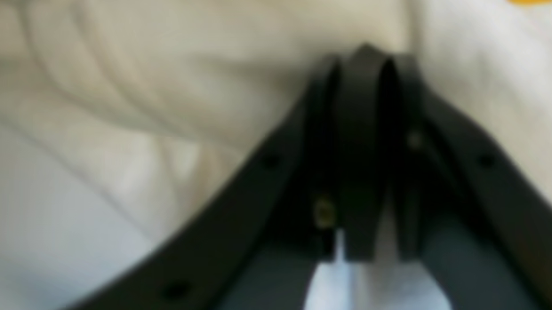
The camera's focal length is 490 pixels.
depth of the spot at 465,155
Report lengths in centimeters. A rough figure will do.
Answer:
Around 8 cm.
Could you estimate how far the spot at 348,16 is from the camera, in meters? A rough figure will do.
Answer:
It's roughly 0.13 m from the lens.
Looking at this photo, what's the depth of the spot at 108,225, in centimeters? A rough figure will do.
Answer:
Somewhere near 17 cm.
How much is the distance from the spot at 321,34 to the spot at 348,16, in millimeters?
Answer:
Around 9 mm.
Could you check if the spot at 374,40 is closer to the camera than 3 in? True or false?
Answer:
false
